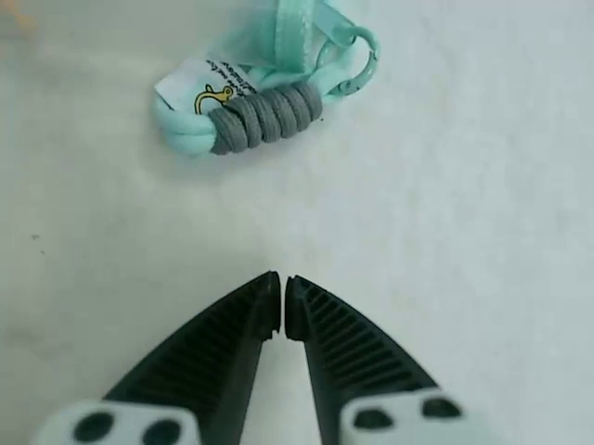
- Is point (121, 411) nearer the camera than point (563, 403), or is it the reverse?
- point (121, 411)
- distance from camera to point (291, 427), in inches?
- approximately 6.7 in
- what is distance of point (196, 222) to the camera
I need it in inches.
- approximately 6.8 in
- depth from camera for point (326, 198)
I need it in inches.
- approximately 7.3 in
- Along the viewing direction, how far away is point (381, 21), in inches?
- approximately 7.9 in
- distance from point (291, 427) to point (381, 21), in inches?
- approximately 7.3 in
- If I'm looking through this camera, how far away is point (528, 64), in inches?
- approximately 7.9 in
